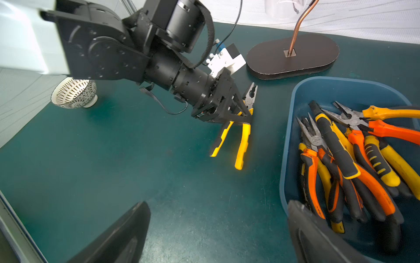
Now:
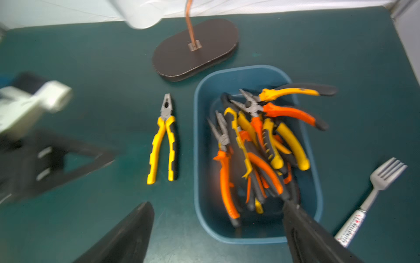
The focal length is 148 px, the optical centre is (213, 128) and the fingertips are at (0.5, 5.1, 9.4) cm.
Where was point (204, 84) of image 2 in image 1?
[303, 85]
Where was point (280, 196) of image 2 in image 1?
[387, 218]
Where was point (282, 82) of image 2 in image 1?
[397, 104]
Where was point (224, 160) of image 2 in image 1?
[314, 158]
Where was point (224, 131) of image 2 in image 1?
[317, 133]
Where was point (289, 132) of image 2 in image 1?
[399, 157]
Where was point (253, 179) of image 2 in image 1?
[348, 188]
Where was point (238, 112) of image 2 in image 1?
[331, 121]
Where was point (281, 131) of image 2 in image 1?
[386, 154]
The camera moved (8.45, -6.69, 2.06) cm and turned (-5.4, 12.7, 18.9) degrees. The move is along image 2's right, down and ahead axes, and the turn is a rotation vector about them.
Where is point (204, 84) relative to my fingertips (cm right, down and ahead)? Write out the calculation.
In image 1: (303, 85)
Lens distortion: small
With the camera's turn undone = (303, 85) rotated by (5.4, -12.7, -18.9) degrees = (247, 54)
Parallax in x = 247 - 204 = 43 px
Pixels from centre = 247 - 213 = 34 px
Depth = (focal length * move right - pixels from centre * move ahead) / parallax = (148 * 8.45 - 34 * 2.06) / 43 = (1250.6 - 70.04) / 43 = 1180.56 / 43 = 27.5 cm
Right of the camera: about -1.7 cm
Down from the camera: about -7.5 cm
From the fingertips = (right, down, depth) - fingertips = (-1.7, -7.5, 27.5) - (0.5, 5.1, 9.4) = (-2.2, -12.6, 18.1) cm
Between the fingers? no
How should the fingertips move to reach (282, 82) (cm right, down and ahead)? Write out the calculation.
In image 1: (397, 104)
Lens distortion: small
With the camera's turn undone = (397, 104) rotated by (5.4, -12.7, -18.9) degrees = (320, 52)
Parallax in x = 320 - 282 = 38 px
Pixels from centre = 320 - 213 = 107 px
Depth = (focal length * move right - pixels from centre * move ahead) / parallax = (148 * 8.45 - 107 * 2.06) / 38 = (1250.6 - 220.42) / 38 = 1030.18 / 38 = 27.1 cm
Right of the camera: about 12.7 cm
Down from the camera: about -7.8 cm
From the fingertips = (right, down, depth) - fingertips = (12.7, -7.8, 27.1) - (0.5, 5.1, 9.4) = (12.2, -12.9, 17.7) cm
Between the fingers? no
